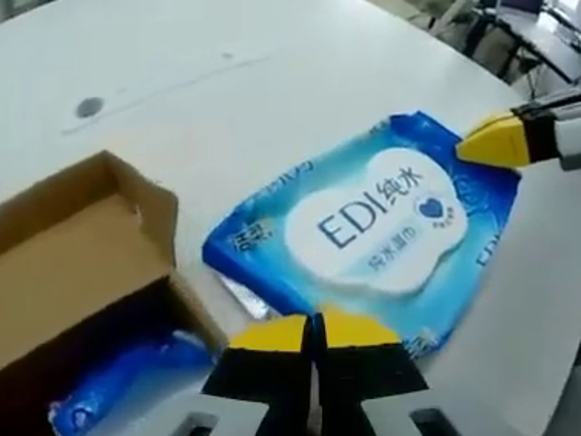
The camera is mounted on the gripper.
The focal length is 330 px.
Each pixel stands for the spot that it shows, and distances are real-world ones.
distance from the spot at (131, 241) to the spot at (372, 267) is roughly 145 millimetres
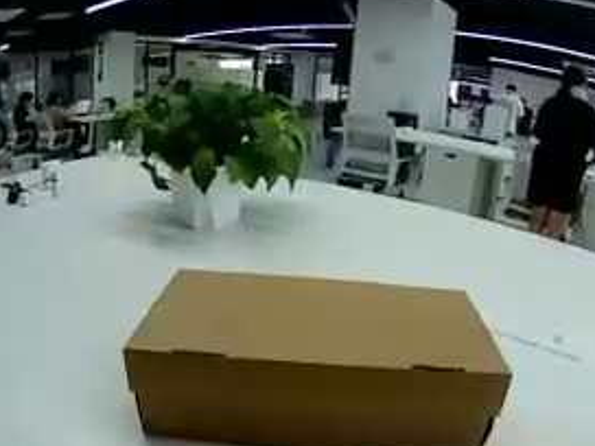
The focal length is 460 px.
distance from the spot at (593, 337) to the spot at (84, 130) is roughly 6092 millimetres
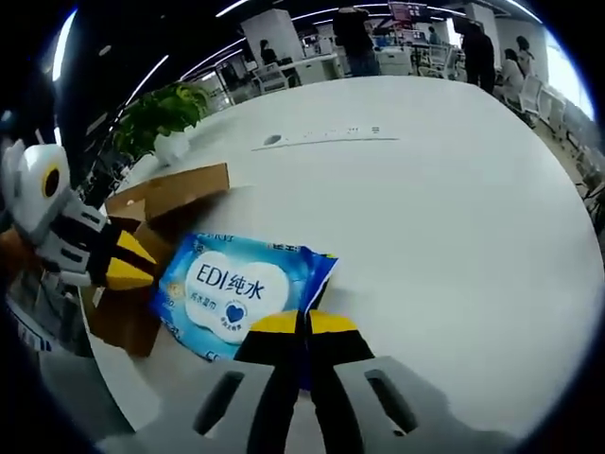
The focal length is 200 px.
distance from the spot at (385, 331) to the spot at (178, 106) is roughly 718 millimetres
